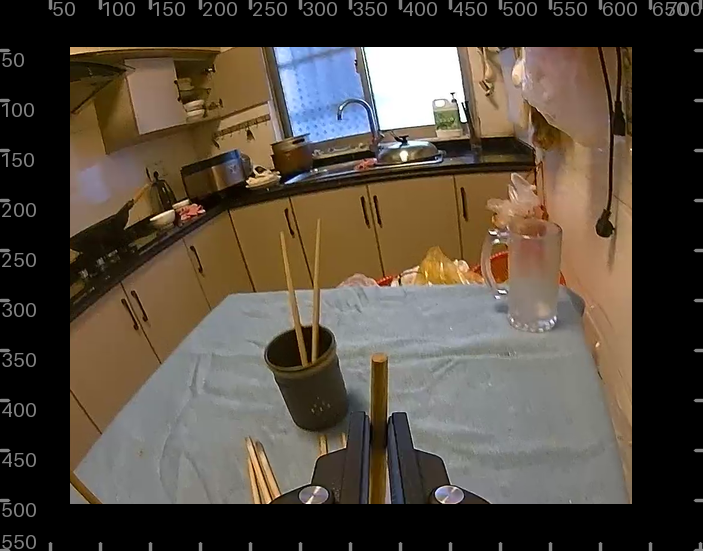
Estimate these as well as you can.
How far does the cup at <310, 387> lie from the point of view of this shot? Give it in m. approximately 0.38 m
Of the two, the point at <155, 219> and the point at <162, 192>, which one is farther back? the point at <162, 192>
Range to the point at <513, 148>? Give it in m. approximately 1.56 m
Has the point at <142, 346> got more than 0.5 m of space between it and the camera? yes
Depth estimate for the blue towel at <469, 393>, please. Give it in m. approximately 0.41 m
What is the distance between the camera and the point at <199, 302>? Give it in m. approximately 1.53 m
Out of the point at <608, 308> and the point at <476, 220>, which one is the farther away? the point at <476, 220>
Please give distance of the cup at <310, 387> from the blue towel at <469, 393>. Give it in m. approximately 0.19 m
